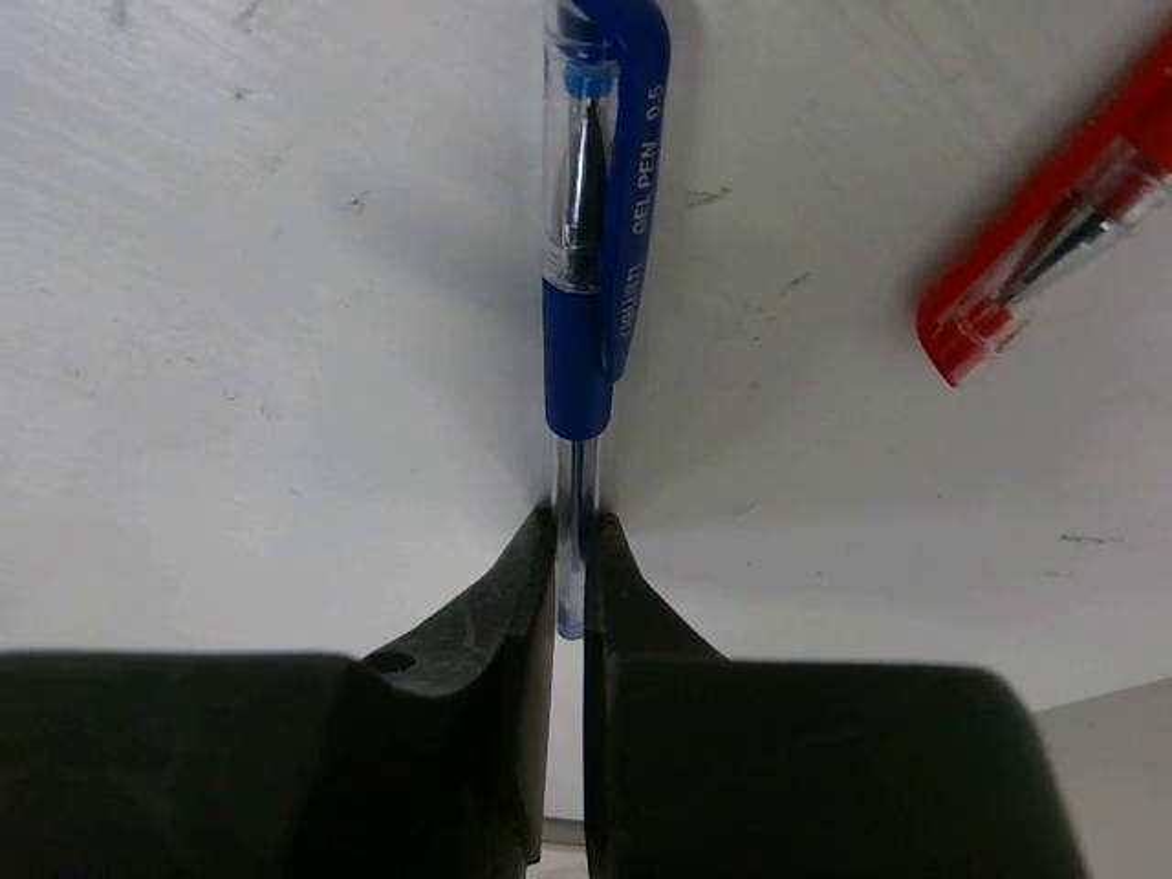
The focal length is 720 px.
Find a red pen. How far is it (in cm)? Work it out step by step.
Position in the image: (1108, 178)
Edge pixels: (1032, 180), (1104, 248)
Size in pixels = sqrt((1104 - 1032)^2 + (248 - 180)^2) = 99 px
Actual size ≈ 1.2 cm
Depth = focal length * actual size / size in pixels = 720 * 1.2 / 99 = 8.7 cm
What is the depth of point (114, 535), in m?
0.15
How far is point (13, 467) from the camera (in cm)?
12.8
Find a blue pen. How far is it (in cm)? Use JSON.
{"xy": [608, 46], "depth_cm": 6.9}
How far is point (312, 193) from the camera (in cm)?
8.5
